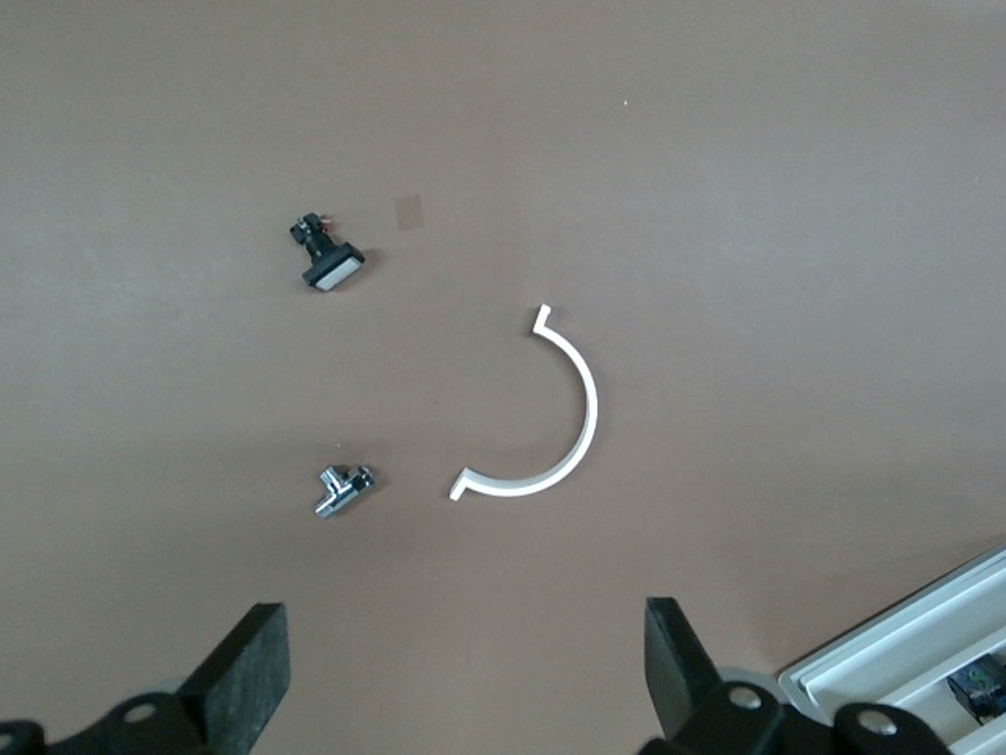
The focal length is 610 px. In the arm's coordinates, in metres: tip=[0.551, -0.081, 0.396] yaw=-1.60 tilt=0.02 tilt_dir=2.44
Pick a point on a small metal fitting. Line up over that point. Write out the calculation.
Small metal fitting: at (343, 483)
Spot straight below the gripper: (503, 405)
Offset right in the image ≈ -0.148 m
Offset up in the image ≈ -0.066 m
Image right, in the arm's axes = (cos(yaw), sin(yaw)) = (cos(-1.60), sin(-1.60)) = (-0.029, -1.000)
Image up, in the arm's axes = (-sin(yaw), cos(yaw)) = (1.000, -0.029)
Move = offset right * image right + offset up * image up = -0.148 * (-0.029, -1.000) + (-0.066) * (1.000, -0.029) = (-0.062, 0.150) m
Target = tip + move = (0.551, -0.081) + (-0.062, 0.150) = (0.489, 0.069) m
Length of the move = sqrt((-0.062)^2 + 0.150^2) = 0.162 m
Lined up to begin with (within 0.02 m)? 0.162 >= 0.02, so no
